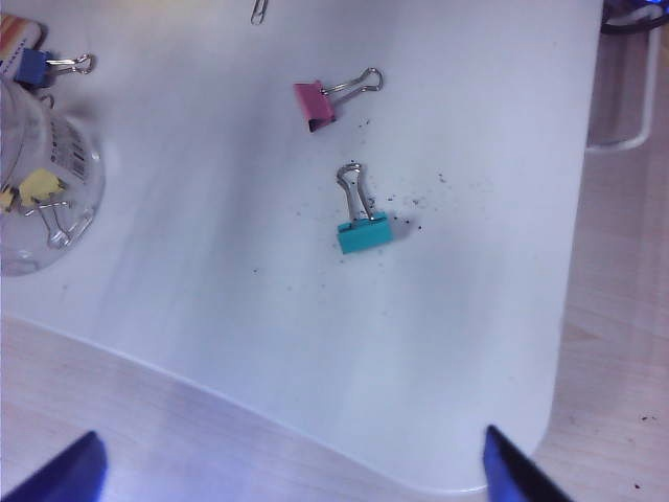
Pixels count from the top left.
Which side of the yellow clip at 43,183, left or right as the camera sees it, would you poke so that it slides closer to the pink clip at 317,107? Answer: Left.
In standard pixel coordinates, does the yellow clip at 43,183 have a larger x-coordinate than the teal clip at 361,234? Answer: No.
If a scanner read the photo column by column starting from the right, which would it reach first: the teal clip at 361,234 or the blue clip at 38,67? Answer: The teal clip.
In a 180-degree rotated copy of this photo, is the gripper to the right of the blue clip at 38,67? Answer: No.
